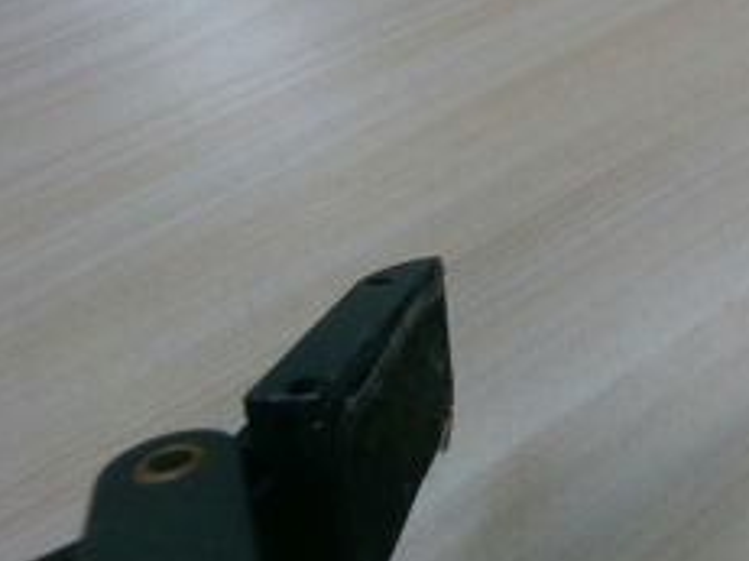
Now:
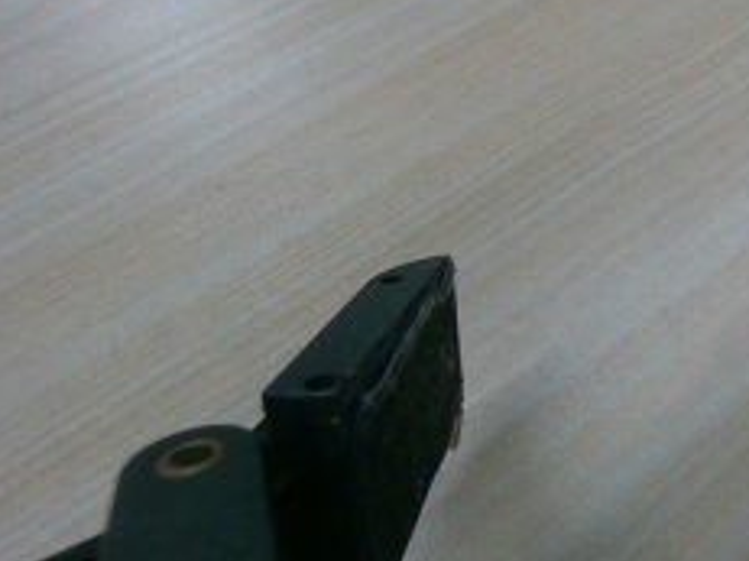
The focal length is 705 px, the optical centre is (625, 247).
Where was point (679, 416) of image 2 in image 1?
[742, 396]
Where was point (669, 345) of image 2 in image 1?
[733, 335]
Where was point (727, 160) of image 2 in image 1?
out of view
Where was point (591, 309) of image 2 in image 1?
[665, 301]
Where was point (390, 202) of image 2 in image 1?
[490, 201]
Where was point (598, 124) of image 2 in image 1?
[671, 143]
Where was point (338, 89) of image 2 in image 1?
[444, 103]
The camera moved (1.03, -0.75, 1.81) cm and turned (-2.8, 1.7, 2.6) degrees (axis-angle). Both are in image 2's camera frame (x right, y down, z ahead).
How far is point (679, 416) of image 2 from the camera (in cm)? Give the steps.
Match in image 1: (742, 396)
Lens distortion: small
Without the rotation = (742, 396) rotated by (2.8, -1.7, -2.6) degrees = (725, 355)
Shift in y = 355 − 416 = -61 px
Pixels from centre = 355 − 247 = 108 px
Depth = (focal length × move down − pixels from centre × move ahead) / shift = (705 × (-0.75) − 108 × 1.81) / (-61) = (-528.75 − 195.48) / (-61) = -724.23 / (-61) = 11.9 cm
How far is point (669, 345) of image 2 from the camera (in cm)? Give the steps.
Match in image 1: (733, 335)
Lens distortion: small
Without the rotation = (733, 335) rotated by (2.8, -1.7, -2.6) degrees = (714, 295)
Shift in y = 295 − 345 = -50 px
Pixels from centre = 295 − 247 = 48 px
Depth = (focal length × move down − pixels from centre × move ahead) / shift = (705 × (-0.75) − 48 × 1.81) / (-50) = (-528.75 − 86.88) / (-50) = -615.63 / (-50) = 12.3 cm
